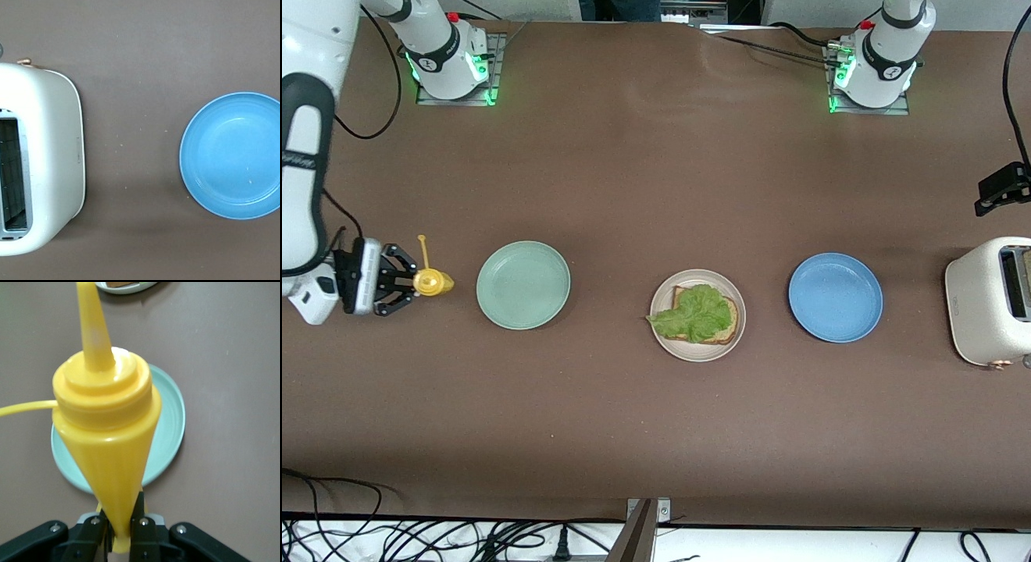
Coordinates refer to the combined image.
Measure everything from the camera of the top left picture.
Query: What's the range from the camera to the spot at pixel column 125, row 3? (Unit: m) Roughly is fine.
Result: Estimated at 0.55m.
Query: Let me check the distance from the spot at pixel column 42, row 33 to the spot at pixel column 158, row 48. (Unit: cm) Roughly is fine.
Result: That's roughly 17cm.
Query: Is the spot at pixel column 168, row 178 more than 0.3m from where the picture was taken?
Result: yes
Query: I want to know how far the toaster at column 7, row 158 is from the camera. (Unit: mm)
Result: Somewhere near 439mm.
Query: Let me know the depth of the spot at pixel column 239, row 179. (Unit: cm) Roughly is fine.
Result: 55cm or so.
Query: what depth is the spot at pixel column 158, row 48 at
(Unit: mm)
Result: Roughly 552mm.
